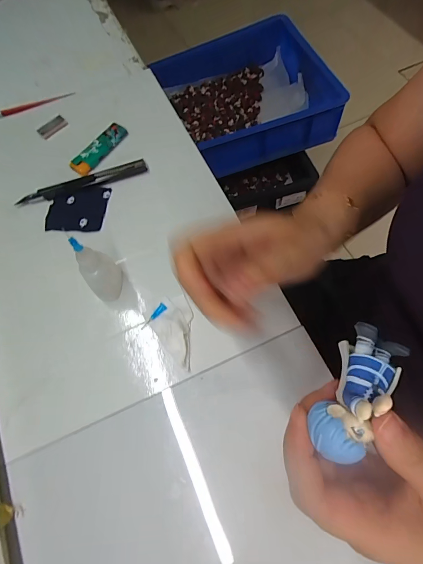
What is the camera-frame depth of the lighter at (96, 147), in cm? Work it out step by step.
Edges: (74, 172), (124, 127)
Actual size across the view ≈ 7.8 cm
Size in pixels = √((124 − 74)² + (172 − 127)²) = 67 px
Focal length ≈ 320 px
Depth = focal length × actual size ÷ size in pixels = 320 × 7.8 ÷ 67 = 37.3 cm
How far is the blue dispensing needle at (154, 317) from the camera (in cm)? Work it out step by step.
Edges: (141, 329), (165, 304)
Actual size across the view ≈ 3.2 cm
Size in pixels = √((165 − 141)² + (329 − 304)²) = 35 px
Depth = focal length × actual size ÷ size in pixels = 320 × 3.2 ÷ 35 = 29.3 cm
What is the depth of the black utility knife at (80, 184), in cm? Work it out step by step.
Edges: (14, 203), (147, 165)
Actual size across the view ≈ 15.4 cm
Size in pixels = √((147 − 14)² + (203 − 165)²) = 138 px
Depth = focal length × actual size ÷ size in pixels = 320 × 15.4 ÷ 138 = 35.7 cm
